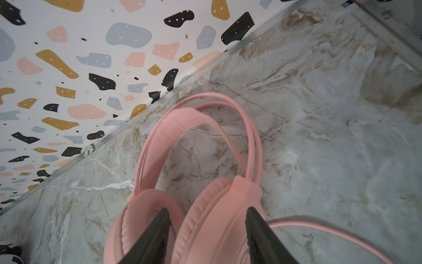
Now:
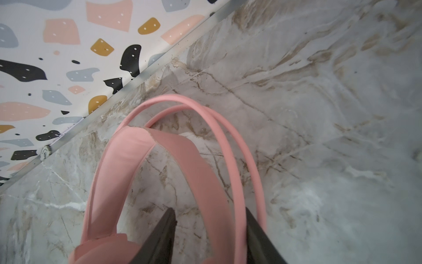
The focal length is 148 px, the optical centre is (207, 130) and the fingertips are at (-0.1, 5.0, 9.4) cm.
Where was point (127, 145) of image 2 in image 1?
[170, 125]
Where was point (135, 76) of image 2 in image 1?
[169, 90]
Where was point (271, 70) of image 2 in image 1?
[264, 81]
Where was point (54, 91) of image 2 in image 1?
[115, 98]
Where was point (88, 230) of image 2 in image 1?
[140, 183]
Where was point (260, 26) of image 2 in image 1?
[256, 57]
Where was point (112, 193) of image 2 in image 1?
[156, 161]
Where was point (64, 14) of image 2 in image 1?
[141, 50]
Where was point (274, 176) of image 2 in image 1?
[267, 144]
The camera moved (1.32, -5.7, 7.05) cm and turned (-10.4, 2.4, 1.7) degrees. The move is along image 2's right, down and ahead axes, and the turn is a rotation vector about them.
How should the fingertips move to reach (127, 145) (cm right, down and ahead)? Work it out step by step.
Same point in image 1: (170, 125)
Lens distortion: small
Without the rotation = (170, 125) rotated by (10.4, -2.4, -1.7) degrees = (162, 99)
Shift in y = 99 − 145 = -46 px
Pixels from centre = 99 − 130 = -31 px
Depth = (focal length × move down − pixels from centre × move ahead) ÷ shift = (148 × (-5.7) − (-31) × 7.05) ÷ (-46) = (-843.6 − (-218.55)) ÷ (-46) = -625.05 ÷ (-46) = 13.6 cm
Right of the camera = (x − centre x) × depth ÷ focal length = (127 − 207) × 13.6 ÷ 148 = -7.4 cm
Down from the camera = (y − centre y) × depth ÷ focal length = (145 − 130) × 13.6 ÷ 148 = 1.4 cm
Offset = (right, down, depth) − fingertips = (-7.4, 1.4, 13.6) − (-0.1, 5.0, 9.4) = (-7.3, -3.6, 4.2) cm
Between the fingers? no
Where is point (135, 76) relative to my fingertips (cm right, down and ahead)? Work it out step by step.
Same point in image 1: (169, 90)
Lens distortion: small
Without the rotation = (169, 90) rotated by (10.4, -2.4, -1.7) degrees = (158, 60)
Shift in x = 158 − 135 = 23 px
Pixels from centre = 158 − 207 = -49 px
Depth = (focal length × move right − pixels from centre × move ahead) ÷ shift = (148 × 1.32 − (-49) × 7.05) ÷ 23 = (195.36 − (-345.45)) ÷ 23 = 540.81 ÷ 23 = 23.5 cm
Right of the camera ≈ -11.4 cm
Down from the camera ≈ -8.0 cm
Offset = (right, down, depth) − fingertips = (-11.4, -8.0, 23.5) − (-0.1, 5.0, 9.4) = (-11.3, -13.0, 14.1) cm
Between the fingers? no
